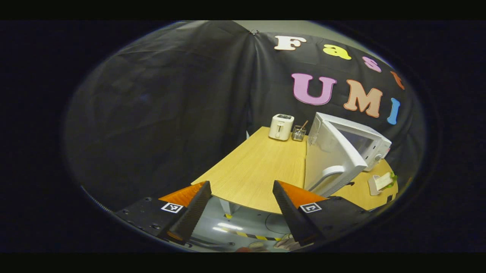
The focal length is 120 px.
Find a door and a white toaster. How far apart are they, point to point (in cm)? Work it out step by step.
Door: pixel (328, 159), depth ≈ 26.2 cm
White toaster: pixel (281, 127), depth ≈ 65.9 cm
Difference across the image ≈ 13.6 cm
Depth difference = 65.9 - 26.2 = 39.7 cm
Straight-line distance = √(difference across the image² + depth difference²) = √(13.6² + 39.7²) = 42.0 cm
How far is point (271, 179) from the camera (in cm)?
38.9
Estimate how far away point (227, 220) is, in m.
0.602
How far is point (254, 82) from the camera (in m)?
0.799
